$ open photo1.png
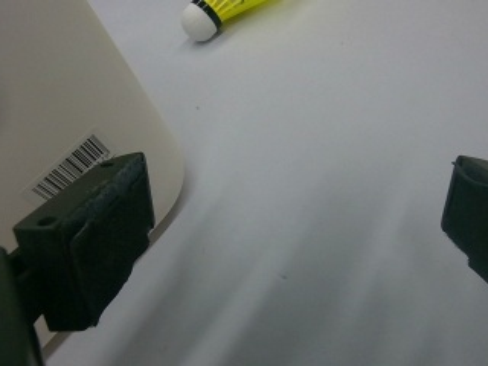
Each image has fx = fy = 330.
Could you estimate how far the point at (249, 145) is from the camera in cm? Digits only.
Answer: 17.7
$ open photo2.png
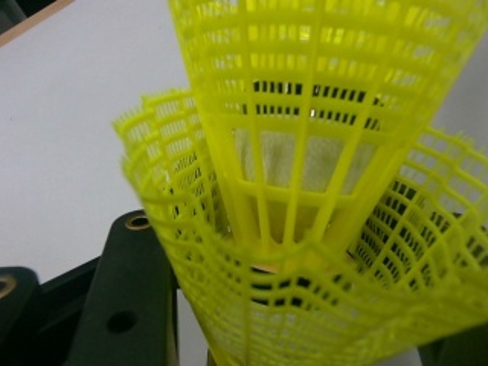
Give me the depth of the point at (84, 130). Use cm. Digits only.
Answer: 22.4
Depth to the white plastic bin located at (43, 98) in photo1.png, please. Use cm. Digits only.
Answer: 10.2
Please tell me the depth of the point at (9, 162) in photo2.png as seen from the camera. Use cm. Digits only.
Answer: 21.7
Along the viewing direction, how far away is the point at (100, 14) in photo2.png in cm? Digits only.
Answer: 36.0
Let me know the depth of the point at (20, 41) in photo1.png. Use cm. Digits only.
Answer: 9.5
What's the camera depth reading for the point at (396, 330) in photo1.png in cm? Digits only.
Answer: 10.3
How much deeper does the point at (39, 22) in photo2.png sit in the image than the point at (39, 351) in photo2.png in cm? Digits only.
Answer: 33.9
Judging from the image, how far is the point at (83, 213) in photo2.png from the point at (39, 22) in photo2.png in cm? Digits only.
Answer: 34.7
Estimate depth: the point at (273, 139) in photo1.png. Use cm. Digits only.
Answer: 17.4
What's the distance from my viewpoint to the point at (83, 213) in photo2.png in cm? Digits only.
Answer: 17.5
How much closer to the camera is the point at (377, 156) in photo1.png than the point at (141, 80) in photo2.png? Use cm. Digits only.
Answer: 10.7
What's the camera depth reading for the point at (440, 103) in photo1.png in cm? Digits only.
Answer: 15.1
